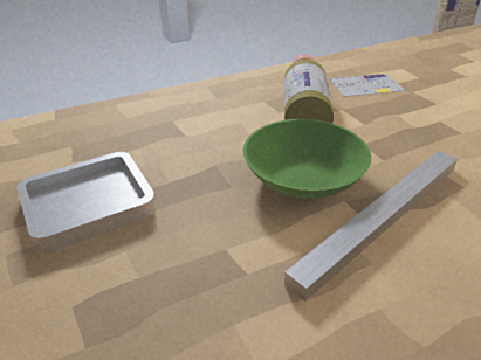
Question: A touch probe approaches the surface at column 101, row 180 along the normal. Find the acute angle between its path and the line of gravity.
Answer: 0 degrees

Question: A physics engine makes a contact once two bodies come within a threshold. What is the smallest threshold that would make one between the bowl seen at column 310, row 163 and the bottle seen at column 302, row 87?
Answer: 1.1cm

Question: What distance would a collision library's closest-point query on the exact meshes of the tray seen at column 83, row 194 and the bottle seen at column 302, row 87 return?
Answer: 16.0cm

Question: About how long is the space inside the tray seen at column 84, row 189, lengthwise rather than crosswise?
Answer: 8.6cm

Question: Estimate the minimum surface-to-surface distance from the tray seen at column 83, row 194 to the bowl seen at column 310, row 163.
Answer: 8.4cm

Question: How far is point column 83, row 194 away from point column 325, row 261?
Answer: 22.0cm

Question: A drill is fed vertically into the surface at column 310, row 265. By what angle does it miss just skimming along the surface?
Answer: 90 degrees

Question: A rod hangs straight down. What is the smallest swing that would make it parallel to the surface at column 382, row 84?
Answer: 90 degrees

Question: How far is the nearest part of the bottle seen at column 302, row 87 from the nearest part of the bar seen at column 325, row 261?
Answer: 9.9cm

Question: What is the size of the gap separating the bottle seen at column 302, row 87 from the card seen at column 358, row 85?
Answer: 3.2cm

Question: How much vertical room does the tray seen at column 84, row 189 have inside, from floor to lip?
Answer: 1.0cm

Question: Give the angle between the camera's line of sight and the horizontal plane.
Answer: 37 degrees

